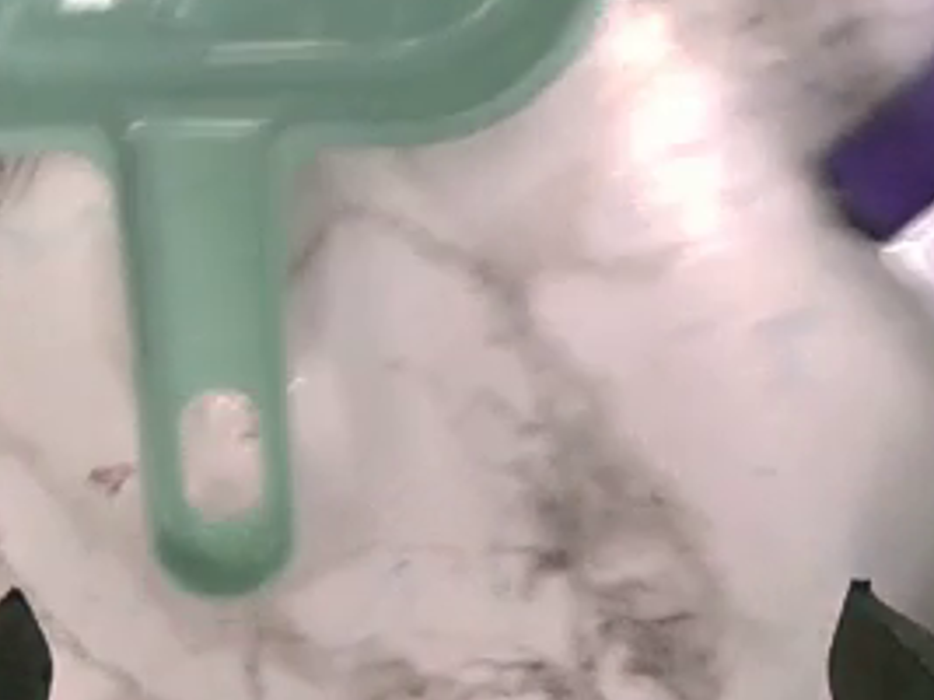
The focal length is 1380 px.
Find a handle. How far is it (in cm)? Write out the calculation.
Location: (197, 180)
Endpoints: (135, 363), (286, 353)
Apparent span = sqrt((286 - 135)^2 + (363 - 353)^2) = 151 px
Actual span ≈ 2.9 cm
Depth = focal length * actual span / apparent span = 1380 * 2.9 / 151 = 26.5 cm
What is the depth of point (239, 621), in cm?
30.4
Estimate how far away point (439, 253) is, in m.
0.26
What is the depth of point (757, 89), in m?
0.25
